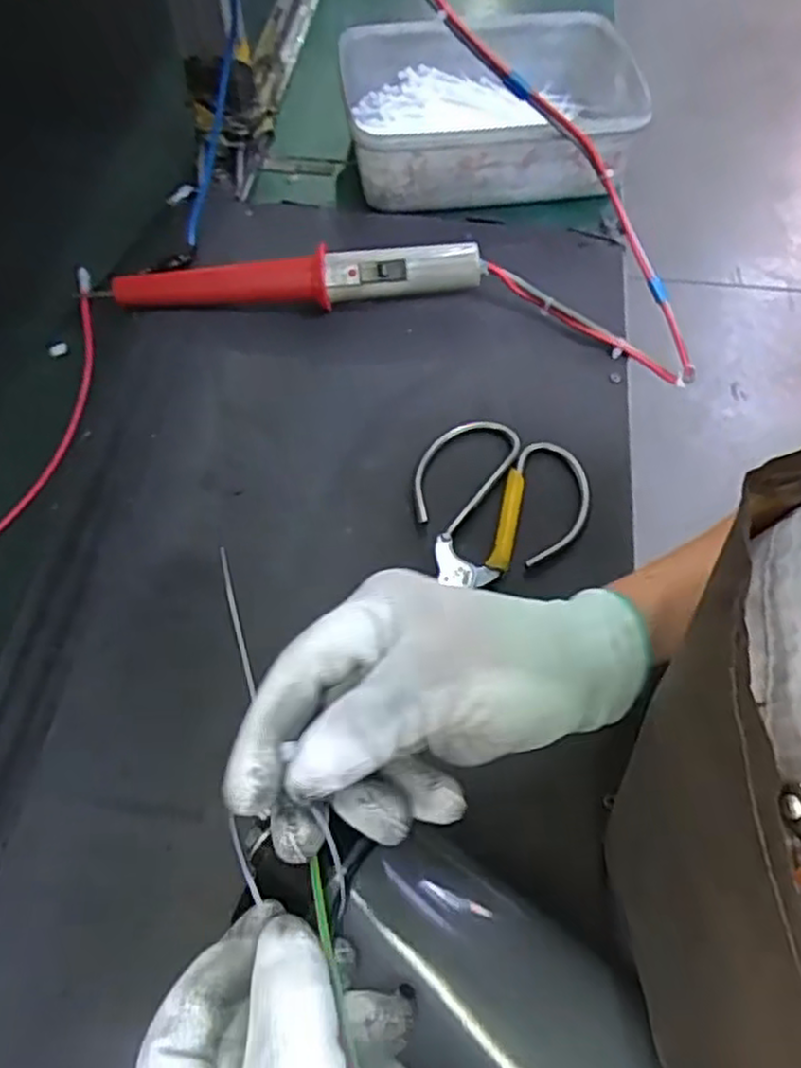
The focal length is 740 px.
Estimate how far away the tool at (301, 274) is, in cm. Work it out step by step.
Edge pixels: (111, 281), (483, 274)
True span across the view ~ 25.3 cm
Span in pixels = sqrt((483 - 111)**2 + (281 - 274)**2) = 372 px
Distance = focal length * true span / span in pixels = 740 * 25.3 / 372 = 50.3 cm
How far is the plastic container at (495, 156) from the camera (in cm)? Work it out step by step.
Edge pixels: (348, 121), (652, 100)
True span across the view ~ 23.6 cm
Span in pixels = sqrt((652 - 348)**2 + (121 - 100)**2) = 305 px
Distance = focal length * true span / span in pixels = 740 * 23.6 / 305 = 57.3 cm
